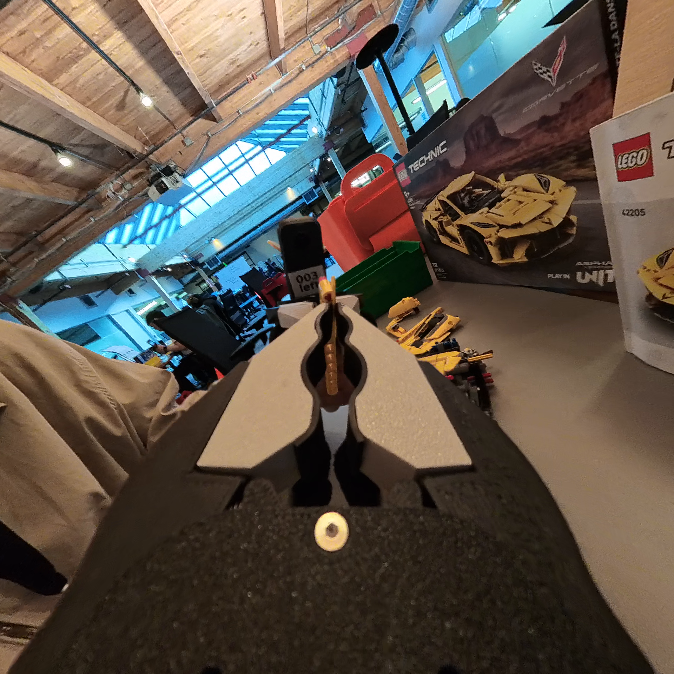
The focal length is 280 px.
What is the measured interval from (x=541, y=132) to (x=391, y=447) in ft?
1.27

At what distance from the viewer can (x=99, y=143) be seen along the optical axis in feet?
12.54

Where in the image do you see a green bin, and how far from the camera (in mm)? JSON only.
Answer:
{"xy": [387, 277], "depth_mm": 633}

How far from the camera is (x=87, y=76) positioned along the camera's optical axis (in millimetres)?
2915

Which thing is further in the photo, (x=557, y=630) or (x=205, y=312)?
(x=205, y=312)

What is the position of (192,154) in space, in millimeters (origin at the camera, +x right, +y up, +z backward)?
(-2369, 2996, -4637)

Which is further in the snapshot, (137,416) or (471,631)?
(137,416)

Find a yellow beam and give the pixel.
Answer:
[331,368]

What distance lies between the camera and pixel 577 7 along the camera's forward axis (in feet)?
3.90

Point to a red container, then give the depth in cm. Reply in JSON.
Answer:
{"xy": [368, 215], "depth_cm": 79.3}

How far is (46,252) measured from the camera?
14.281 feet

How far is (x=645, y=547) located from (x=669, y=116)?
0.776 ft

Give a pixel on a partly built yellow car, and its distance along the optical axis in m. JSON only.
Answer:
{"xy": [426, 328], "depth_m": 0.480}

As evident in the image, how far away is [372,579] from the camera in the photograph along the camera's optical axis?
0.144ft

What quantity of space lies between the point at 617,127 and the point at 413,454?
0.832 feet

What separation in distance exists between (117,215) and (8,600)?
5.89 metres

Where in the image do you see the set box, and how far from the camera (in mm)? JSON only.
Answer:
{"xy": [510, 182], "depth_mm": 357}

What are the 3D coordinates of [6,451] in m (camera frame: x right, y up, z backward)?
(-0.322, -0.112, -0.275)

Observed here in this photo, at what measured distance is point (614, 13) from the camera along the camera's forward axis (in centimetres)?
21.7

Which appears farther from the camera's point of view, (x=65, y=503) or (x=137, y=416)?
(x=137, y=416)

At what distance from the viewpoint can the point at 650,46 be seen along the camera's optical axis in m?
0.20

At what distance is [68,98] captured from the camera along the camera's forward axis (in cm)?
292.8
